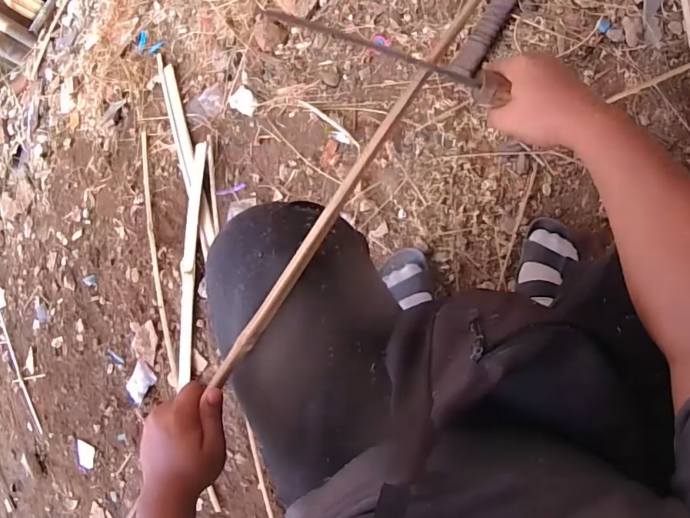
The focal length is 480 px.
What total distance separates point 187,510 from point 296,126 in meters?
0.73

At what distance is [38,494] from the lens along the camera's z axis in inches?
43.72

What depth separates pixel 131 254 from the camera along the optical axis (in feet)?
3.41

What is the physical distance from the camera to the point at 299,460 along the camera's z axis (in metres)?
0.45

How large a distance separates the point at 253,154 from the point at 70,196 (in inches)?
24.72

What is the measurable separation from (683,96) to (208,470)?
933 mm

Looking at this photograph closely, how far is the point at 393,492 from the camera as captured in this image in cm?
26.0

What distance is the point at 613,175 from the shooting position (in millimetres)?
324

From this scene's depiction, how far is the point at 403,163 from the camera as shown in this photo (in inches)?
32.78

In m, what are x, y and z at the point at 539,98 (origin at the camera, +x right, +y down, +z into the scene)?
(0.171, -0.138, 0.374)

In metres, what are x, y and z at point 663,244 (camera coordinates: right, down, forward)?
(0.224, -0.003, 0.282)

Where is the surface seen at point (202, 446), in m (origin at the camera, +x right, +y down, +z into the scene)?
(-0.136, 0.179, 0.410)

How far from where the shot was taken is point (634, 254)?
1.013 feet

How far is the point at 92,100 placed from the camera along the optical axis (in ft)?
3.65

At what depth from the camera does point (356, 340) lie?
442mm

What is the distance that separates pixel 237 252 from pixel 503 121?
284mm
